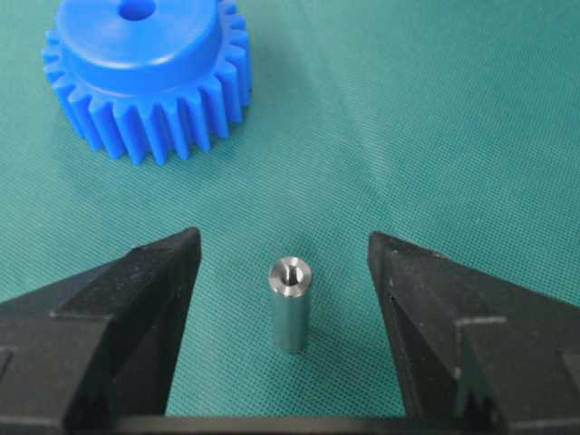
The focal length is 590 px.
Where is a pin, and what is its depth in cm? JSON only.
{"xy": [291, 304], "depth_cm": 16.4}
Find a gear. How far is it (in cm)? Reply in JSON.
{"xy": [149, 78], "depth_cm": 20.7}
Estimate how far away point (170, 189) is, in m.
0.23
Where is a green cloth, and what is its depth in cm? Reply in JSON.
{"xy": [454, 136], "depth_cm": 24.1}
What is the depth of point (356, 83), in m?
0.26
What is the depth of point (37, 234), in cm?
22.0
